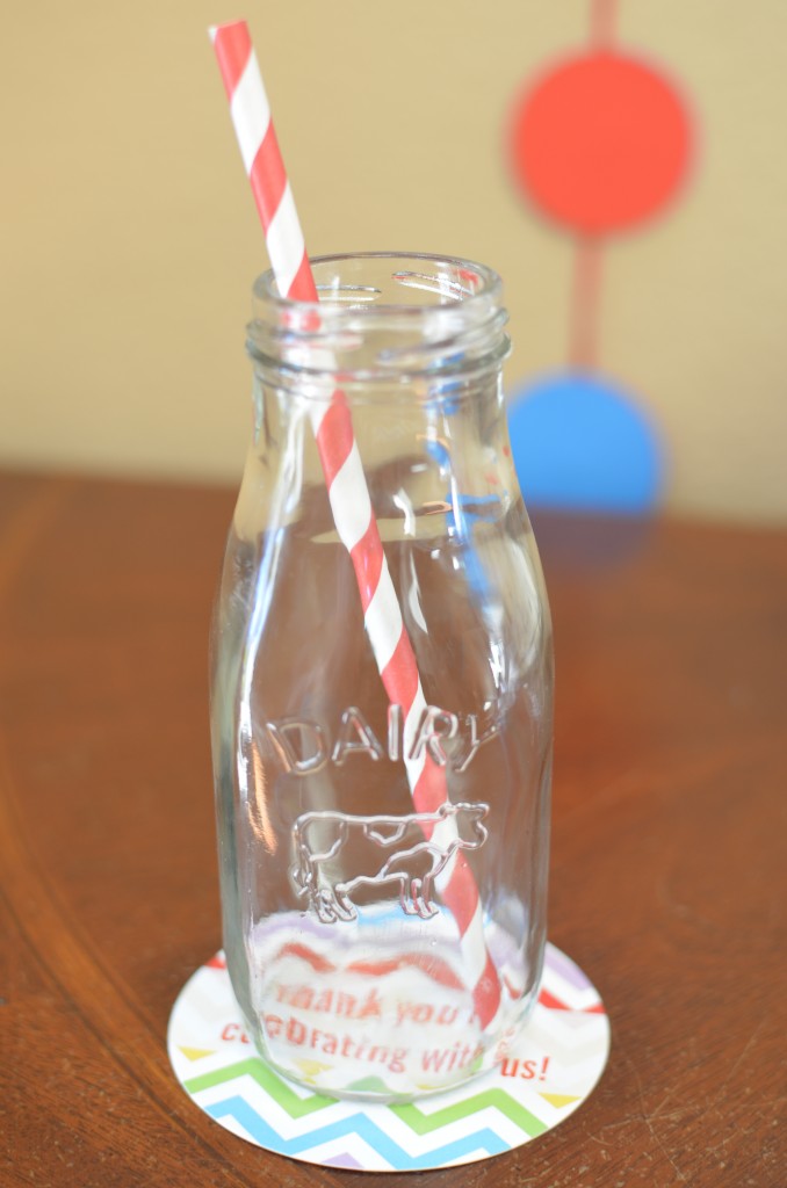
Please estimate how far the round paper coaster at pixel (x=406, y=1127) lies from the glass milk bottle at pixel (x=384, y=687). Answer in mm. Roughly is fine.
79 millimeters.
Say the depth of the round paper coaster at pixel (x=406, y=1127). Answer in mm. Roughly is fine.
395 millimeters.
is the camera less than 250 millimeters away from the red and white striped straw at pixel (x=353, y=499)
Nope.
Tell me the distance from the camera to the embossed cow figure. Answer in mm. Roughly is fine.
409 millimeters.
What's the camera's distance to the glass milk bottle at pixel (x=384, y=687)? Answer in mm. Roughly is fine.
392 millimeters.
